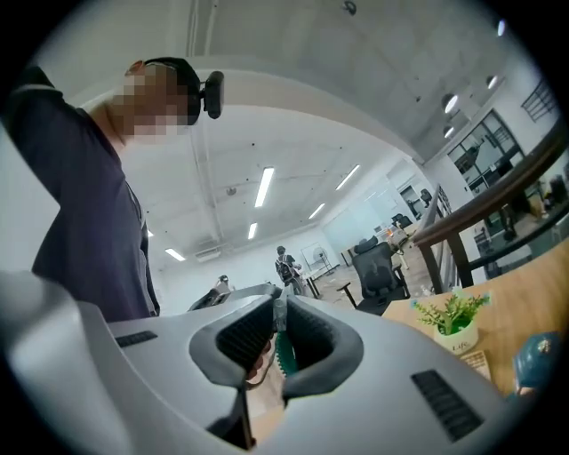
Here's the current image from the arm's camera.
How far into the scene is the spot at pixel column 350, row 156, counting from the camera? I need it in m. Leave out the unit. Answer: 3.95
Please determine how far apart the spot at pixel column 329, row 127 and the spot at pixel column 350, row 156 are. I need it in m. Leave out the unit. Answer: 1.72
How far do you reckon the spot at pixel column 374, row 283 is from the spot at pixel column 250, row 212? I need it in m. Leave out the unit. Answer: 4.09
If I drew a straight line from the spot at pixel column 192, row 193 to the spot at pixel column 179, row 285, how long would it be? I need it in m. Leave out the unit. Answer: 3.67
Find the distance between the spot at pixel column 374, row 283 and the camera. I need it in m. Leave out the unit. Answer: 1.31
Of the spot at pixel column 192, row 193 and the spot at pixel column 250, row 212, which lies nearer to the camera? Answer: spot at pixel column 192, row 193
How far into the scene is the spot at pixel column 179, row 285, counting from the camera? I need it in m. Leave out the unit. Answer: 4.06
